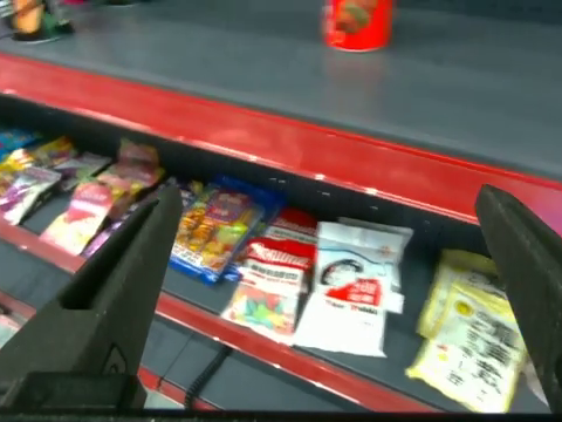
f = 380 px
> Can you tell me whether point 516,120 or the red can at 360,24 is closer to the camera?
The closer one is point 516,120.
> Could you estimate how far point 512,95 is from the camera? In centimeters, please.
31.2 cm, roughly.
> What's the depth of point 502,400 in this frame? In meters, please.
The camera is 0.517 m from point 502,400.
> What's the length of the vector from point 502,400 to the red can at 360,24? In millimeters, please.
Approximately 522 mm.
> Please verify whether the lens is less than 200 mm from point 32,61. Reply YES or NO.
NO
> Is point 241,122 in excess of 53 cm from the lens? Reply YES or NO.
NO
